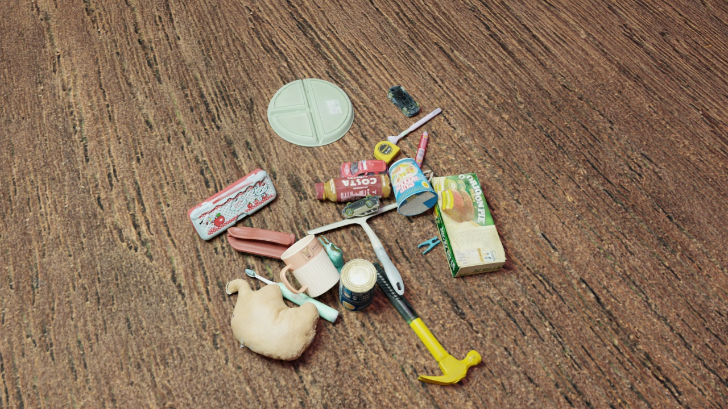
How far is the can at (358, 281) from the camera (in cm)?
108.1
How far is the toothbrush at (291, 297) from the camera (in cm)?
110.6
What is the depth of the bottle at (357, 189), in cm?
123.7
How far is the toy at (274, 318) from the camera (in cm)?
105.4
